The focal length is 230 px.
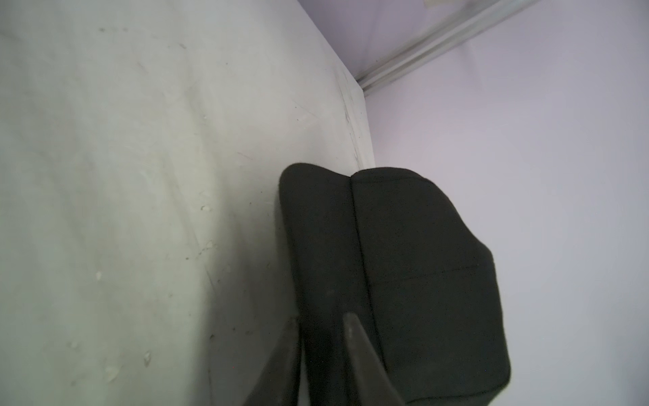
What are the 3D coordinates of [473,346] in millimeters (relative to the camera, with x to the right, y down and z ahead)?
(91, 83, 136)

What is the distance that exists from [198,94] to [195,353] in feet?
0.429

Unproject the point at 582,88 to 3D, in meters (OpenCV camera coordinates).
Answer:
(0.331, -0.130, 0.287)

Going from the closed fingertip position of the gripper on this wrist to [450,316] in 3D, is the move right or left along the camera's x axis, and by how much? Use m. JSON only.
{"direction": "right", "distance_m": 0.078}

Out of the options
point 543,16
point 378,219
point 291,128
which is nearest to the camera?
point 378,219

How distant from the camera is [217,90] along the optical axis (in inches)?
5.96

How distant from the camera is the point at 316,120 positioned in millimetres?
256

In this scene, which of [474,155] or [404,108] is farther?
[404,108]

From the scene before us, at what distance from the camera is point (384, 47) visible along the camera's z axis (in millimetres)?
426

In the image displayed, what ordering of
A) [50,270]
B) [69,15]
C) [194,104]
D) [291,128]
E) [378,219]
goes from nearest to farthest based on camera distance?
1. [50,270]
2. [69,15]
3. [194,104]
4. [378,219]
5. [291,128]

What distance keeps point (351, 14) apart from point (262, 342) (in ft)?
1.441

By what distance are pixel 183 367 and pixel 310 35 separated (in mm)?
348

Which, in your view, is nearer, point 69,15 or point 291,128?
point 69,15

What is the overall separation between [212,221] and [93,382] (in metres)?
0.069

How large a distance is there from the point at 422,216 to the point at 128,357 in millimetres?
168

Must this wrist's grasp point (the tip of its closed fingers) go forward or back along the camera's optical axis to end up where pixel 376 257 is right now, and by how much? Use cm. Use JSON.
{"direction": "forward", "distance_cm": 5.8}

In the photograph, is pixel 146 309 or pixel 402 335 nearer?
pixel 146 309

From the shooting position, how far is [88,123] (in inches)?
3.64

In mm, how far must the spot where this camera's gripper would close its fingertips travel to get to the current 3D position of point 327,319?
8

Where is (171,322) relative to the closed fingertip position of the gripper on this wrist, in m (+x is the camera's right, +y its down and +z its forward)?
(-0.065, -0.001, 0.003)

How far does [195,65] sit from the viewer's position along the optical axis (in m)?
0.142

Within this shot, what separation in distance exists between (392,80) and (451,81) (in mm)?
111

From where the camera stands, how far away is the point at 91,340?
78 millimetres

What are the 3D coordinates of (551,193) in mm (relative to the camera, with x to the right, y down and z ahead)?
(284, -5, 279)

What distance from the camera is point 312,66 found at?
0.286m

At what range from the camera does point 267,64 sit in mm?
207

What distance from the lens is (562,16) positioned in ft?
1.045
